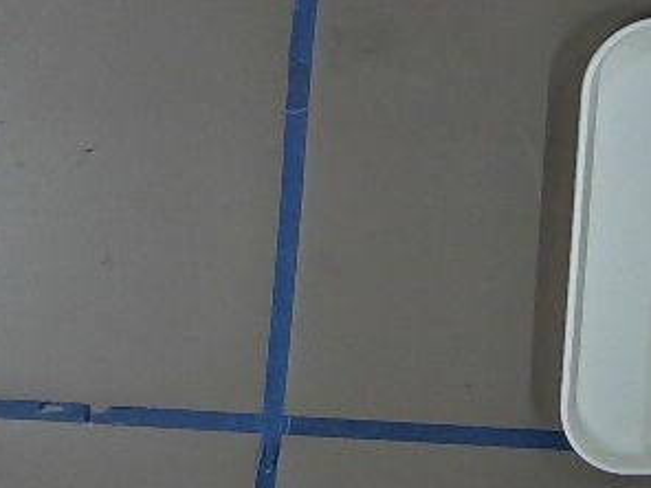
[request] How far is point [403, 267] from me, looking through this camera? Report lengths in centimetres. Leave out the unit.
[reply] 48.7
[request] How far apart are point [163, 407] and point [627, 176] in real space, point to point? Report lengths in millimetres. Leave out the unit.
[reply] 249
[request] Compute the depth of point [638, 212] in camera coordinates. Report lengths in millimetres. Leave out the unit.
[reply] 480
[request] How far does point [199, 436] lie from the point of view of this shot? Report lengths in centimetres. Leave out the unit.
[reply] 51.0
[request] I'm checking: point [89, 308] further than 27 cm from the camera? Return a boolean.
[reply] true
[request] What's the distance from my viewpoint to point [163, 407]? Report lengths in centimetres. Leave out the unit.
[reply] 50.5
